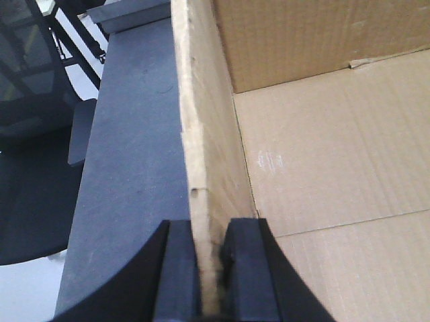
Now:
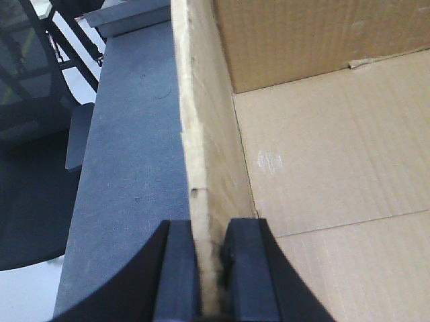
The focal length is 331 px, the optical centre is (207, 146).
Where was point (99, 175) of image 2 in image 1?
[101, 168]
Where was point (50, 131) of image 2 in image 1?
[52, 127]
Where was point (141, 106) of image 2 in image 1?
[143, 101]
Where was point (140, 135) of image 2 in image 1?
[142, 129]
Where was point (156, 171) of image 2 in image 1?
[158, 164]
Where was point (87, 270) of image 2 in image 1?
[89, 260]
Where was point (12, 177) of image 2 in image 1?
[14, 172]
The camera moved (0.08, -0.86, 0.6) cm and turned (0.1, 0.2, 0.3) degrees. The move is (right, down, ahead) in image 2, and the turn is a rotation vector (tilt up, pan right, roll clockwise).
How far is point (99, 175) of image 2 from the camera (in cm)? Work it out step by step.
Match in image 1: (101, 168)
Lens distortion: small
Corrected for the turn = (101, 168) rotated by (-0.1, -0.2, -0.3) degrees = (100, 169)
Parallax in y = 169 − 175 = -6 px, too small to triangulate
Depth by eye ≈ 58.0 cm
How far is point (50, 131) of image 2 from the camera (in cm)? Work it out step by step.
Match in image 1: (52, 127)
Lens distortion: small
Corrected for the turn = (52, 127) rotated by (-0.1, -0.2, -0.3) degrees = (51, 128)
Parallax in y = 128 − 131 = -3 px, too small to triangulate
Depth by eye ≈ 125.3 cm
